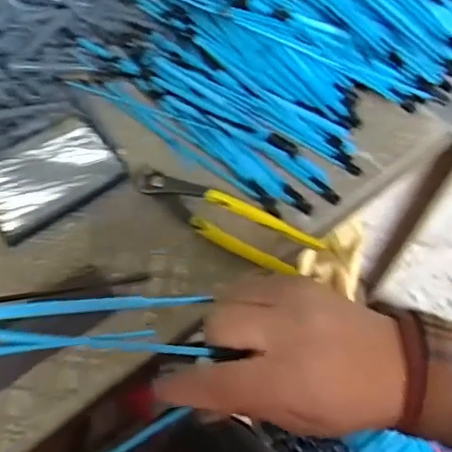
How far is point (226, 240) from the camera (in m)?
0.44
